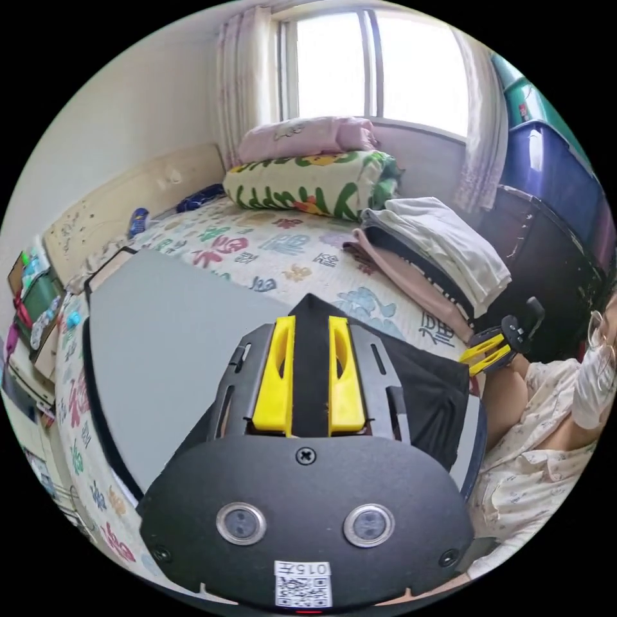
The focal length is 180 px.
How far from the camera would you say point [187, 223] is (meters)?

1.187 m

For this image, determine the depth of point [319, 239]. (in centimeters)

77.9 cm

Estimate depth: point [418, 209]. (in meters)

0.537 m

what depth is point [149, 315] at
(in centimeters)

48.5 cm

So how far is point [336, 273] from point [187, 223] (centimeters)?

141.1 cm

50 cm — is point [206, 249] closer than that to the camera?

no

